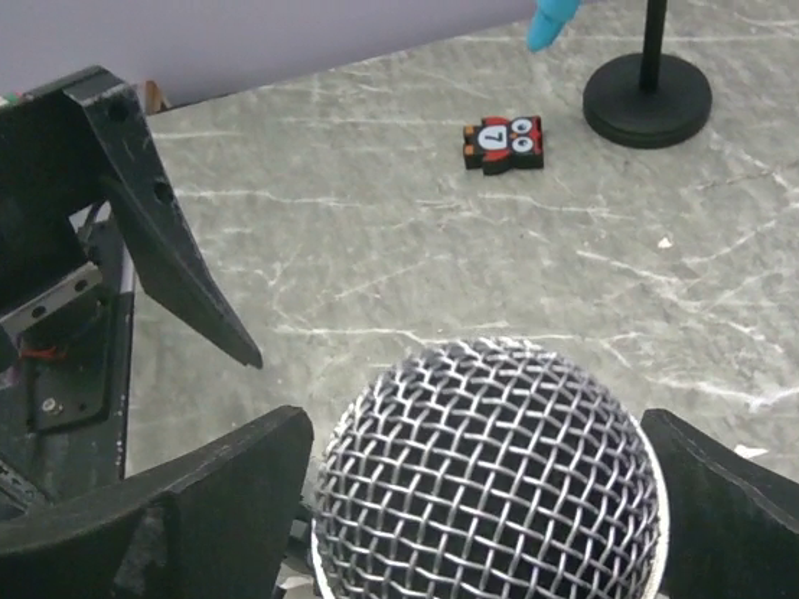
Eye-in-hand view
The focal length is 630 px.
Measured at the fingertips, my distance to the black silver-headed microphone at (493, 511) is 51 mm.
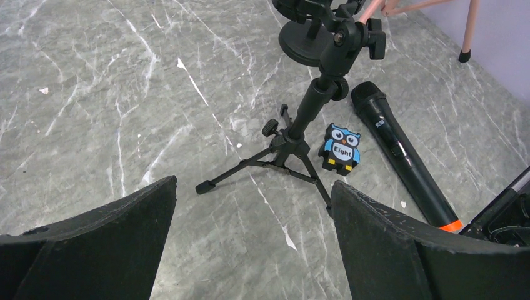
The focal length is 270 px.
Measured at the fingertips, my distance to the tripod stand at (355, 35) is 119 mm.
